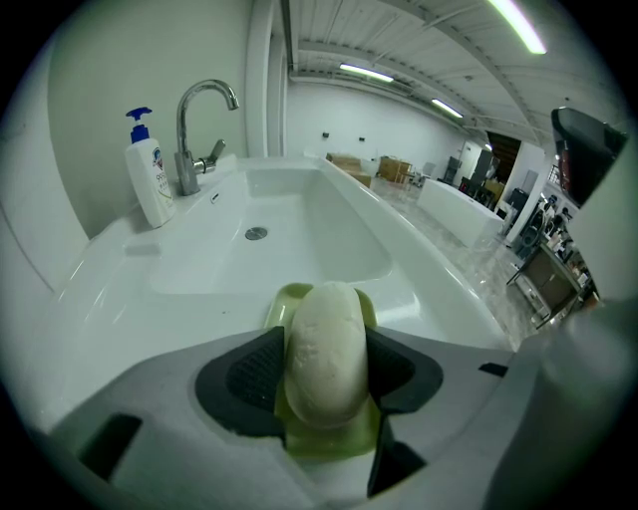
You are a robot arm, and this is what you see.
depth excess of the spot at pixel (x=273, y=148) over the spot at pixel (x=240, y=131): 1.14 metres
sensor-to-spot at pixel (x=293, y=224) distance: 0.49 metres
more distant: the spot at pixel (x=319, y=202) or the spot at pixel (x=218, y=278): the spot at pixel (x=319, y=202)
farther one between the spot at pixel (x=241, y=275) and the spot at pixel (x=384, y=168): the spot at pixel (x=384, y=168)
